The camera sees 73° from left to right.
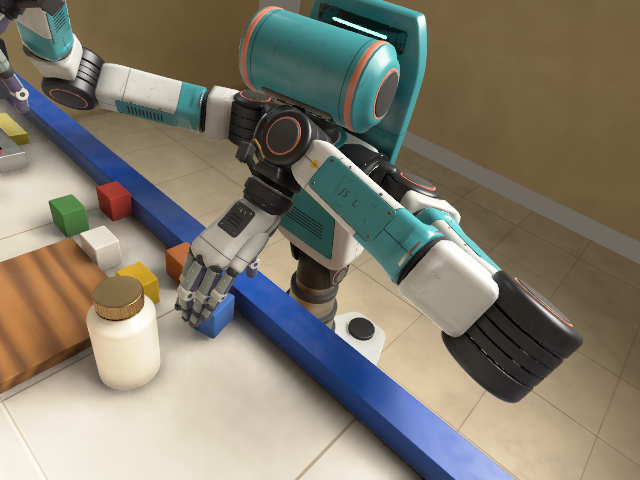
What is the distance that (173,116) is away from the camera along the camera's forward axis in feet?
2.822

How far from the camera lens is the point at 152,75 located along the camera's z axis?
2.782ft

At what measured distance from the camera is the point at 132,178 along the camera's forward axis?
0.837 metres

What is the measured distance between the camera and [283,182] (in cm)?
52.0

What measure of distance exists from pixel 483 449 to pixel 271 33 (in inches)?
60.45

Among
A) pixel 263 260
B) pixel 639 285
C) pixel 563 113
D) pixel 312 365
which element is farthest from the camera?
pixel 563 113

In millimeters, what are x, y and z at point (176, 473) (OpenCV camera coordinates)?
(-157, 256, 476)

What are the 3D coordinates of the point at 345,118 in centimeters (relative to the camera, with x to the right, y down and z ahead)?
(3.7, -17.5, 62.4)

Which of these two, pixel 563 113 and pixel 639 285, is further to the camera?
pixel 563 113

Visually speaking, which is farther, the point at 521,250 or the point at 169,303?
the point at 521,250

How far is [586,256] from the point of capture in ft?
8.725

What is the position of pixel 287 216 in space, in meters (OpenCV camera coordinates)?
(-0.069, -0.050, 0.923)

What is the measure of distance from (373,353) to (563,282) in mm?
1469

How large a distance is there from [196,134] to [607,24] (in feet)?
8.857

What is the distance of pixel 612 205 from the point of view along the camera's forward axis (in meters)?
2.937

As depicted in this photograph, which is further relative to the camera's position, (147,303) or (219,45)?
(219,45)

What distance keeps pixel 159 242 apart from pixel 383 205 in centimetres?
47.7

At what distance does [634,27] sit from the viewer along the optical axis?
8.284ft

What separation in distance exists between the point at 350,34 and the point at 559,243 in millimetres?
2587

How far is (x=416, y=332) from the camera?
193.5 centimetres

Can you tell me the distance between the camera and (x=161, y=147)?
285.3 cm

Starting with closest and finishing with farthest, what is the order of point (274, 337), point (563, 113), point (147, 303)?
1. point (147, 303)
2. point (274, 337)
3. point (563, 113)

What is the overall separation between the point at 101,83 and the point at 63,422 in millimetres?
615
